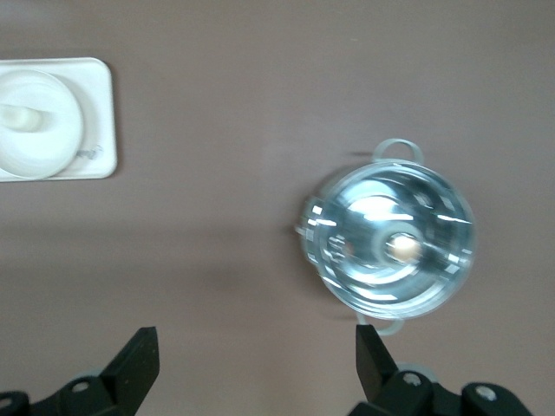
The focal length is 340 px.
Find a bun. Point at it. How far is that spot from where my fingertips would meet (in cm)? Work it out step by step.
Where the fingertips would meet: at (257, 331), depth ≈ 16.4 cm
Bun: at (21, 115), depth ≈ 59.8 cm
Ahead = object depth - fingertip depth = 59.8 - 16.4 = 43.4 cm
Right of the fingertips ≈ -45.4 cm
Down from the fingertips ≈ -22.9 cm
Distance = √(ahead² + right² + down²) = √(43.4² + (-45.4)² + (-22.9)²) = 66.9 cm
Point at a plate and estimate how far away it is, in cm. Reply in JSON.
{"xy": [43, 143], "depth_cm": 63.1}
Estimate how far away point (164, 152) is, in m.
0.632
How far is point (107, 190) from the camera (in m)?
0.639
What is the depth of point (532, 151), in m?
0.618
